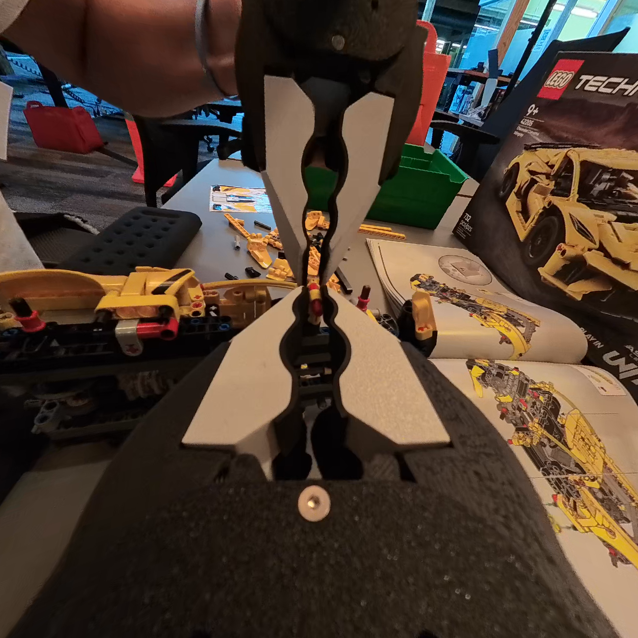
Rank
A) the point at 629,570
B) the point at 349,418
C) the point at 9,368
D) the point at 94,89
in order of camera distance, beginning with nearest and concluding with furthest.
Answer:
the point at 349,418
the point at 9,368
the point at 629,570
the point at 94,89

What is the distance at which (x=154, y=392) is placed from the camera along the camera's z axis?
15.5cm

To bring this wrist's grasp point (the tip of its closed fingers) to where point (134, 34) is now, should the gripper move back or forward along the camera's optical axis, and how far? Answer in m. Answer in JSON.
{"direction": "forward", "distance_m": 0.054}

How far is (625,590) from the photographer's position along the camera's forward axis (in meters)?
0.168

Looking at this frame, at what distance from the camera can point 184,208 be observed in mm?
448

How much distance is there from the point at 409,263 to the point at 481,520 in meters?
0.413

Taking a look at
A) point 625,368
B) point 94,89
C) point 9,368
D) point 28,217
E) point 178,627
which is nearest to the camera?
point 178,627

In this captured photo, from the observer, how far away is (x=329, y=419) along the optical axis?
21.9cm

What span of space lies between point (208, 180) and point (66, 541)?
57.9 cm

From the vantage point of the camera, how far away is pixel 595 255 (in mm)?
312

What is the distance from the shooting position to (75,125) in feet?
7.593

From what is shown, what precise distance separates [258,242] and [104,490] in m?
0.363

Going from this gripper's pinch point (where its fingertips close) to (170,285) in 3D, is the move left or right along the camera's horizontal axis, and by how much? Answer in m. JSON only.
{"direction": "left", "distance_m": 0.075}

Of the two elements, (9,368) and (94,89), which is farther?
(94,89)

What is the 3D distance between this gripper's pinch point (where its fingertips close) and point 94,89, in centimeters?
30.5

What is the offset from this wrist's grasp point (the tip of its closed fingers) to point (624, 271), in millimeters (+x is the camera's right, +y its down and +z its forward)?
(328, -35, 135)

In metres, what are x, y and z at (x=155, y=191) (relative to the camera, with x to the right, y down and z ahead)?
(-0.604, -0.471, 0.988)

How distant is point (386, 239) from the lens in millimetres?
481

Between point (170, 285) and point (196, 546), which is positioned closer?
point (196, 546)

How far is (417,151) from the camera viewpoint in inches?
23.98

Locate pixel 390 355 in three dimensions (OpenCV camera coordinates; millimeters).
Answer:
(24, 12, 90)

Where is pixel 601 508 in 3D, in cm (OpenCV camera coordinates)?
(20.9, 14.0, 19.8)

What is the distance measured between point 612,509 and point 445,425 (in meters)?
0.254

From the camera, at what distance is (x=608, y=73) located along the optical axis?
307 millimetres

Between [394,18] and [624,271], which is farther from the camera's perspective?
[624,271]

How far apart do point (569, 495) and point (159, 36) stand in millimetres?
466

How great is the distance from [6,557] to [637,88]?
0.637 m
